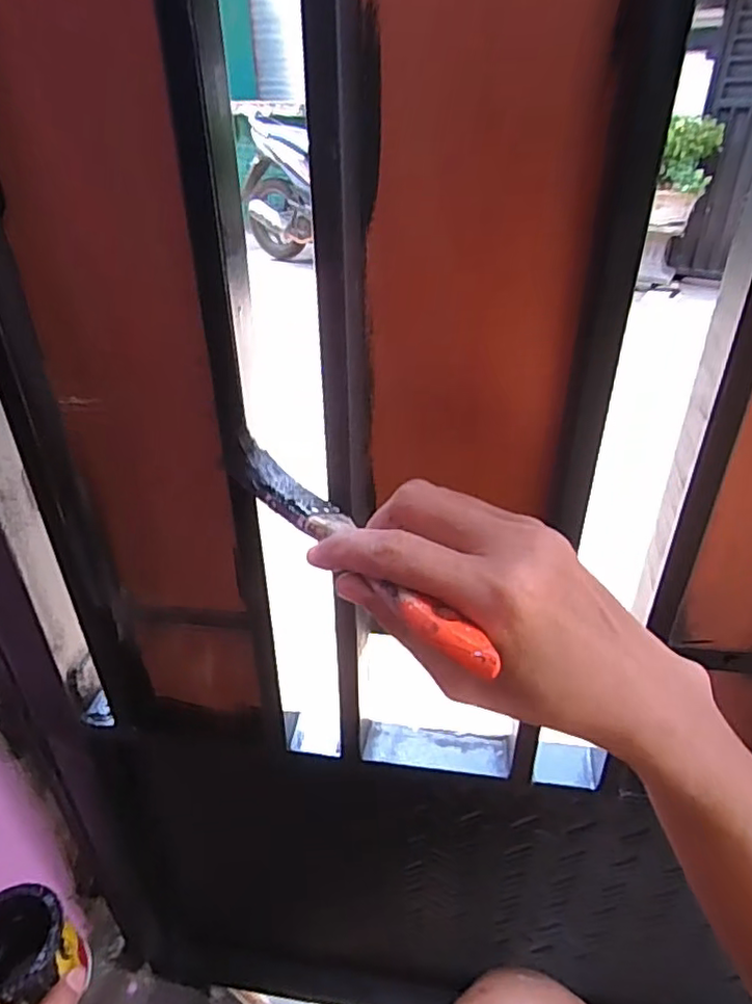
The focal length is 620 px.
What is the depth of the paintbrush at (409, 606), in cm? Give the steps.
Edges: (242, 457), (499, 675)
Actual size across the line of sight ≈ 13.3 cm
Size in pixels = √((499 - 242)² + (675 - 457)²) = 337 px
Distance = focal length × actual size / size in pixels = 620 × 13.3 / 337 = 24.5 cm
